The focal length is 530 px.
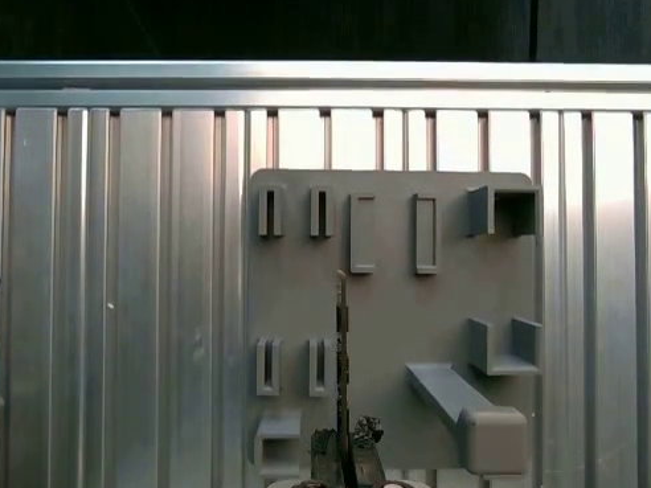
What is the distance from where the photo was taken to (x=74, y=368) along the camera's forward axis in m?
0.383

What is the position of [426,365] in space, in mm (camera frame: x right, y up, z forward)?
(73, -88, 384)

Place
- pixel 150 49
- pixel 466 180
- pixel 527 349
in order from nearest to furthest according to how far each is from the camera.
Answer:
pixel 527 349
pixel 466 180
pixel 150 49

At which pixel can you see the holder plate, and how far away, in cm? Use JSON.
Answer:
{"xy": [396, 306], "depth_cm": 38.5}

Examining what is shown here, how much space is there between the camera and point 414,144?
39.4cm

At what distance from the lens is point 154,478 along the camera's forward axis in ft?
1.259

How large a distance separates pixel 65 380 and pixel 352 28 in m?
1.044

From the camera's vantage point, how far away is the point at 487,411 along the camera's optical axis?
25.2 centimetres

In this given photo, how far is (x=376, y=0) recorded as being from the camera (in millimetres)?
1204

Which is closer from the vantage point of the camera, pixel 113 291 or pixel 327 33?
pixel 113 291

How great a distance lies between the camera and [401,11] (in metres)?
1.205

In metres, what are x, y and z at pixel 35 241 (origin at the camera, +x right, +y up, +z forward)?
(-0.216, 0.002, 0.380)

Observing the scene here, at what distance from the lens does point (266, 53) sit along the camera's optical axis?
1.190 m

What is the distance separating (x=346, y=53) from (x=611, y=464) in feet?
3.330

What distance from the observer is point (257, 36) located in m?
1.191

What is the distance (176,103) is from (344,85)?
0.127 m

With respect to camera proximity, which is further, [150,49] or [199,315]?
[150,49]

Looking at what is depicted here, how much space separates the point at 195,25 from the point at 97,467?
105.4 centimetres

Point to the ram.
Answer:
(342, 345)
